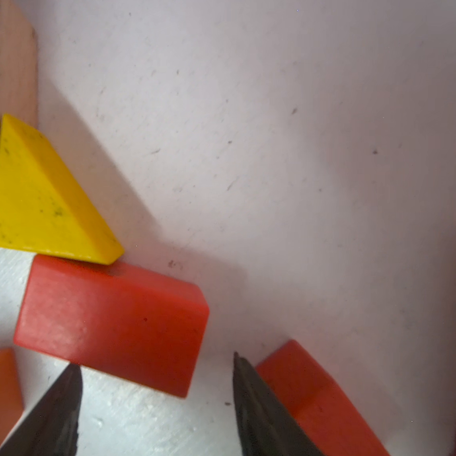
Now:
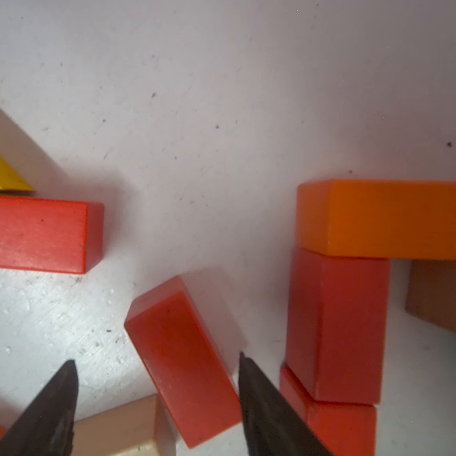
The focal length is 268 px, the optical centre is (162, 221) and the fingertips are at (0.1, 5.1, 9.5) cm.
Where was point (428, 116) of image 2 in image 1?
out of view
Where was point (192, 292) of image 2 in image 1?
[337, 359]
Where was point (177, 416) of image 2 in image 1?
out of view
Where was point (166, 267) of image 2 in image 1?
[304, 326]
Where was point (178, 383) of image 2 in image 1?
out of view
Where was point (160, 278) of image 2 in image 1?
[297, 341]
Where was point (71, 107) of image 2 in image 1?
[189, 125]
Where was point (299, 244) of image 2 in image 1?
out of view
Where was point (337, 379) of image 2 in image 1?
out of view
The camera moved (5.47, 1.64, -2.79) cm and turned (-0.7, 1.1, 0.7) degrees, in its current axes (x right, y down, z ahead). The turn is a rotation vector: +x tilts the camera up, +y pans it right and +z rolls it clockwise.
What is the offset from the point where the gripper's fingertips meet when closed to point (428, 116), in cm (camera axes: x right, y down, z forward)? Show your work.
Same point in image 1: out of view, so can't triangulate
Estimated depth ≈ 13.5 cm
Right of the camera ≈ 13.5 cm
Down from the camera ≈ -4.9 cm
From the fingertips = (right, down, depth) - fingertips = (13.5, -4.9, 13.5) - (0.1, 5.1, 9.5) = (13.4, -10.0, 4.0) cm
Between the fingers? no
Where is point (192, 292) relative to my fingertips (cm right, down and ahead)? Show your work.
Same point in image 1: (337, 359)
Lens distortion: small
Corrected for the turn = (337, 359) rotated by (0.7, -1.1, -0.7) degrees = (330, 351)
Parallax in x = 330 - 192 = 138 px
Pixels from centre = 330 - 162 = 168 px
Depth = (focal length · move right - pixels from centre · move ahead) / parallax = (268 · 5.47 - 168 · (-2.79)) / 138 = (1465.96 - (-468.72)) / 138 = 1934.68 / 138 = 14.0 cm
Right of the camera ≈ 1.6 cm
Down from the camera ≈ 3.5 cm
From the fingertips = (right, down, depth) - fingertips = (1.6, 3.5, 14.0) - (0.1, 5.1, 9.5) = (1.5, -1.6, 4.5) cm
Between the fingers? no
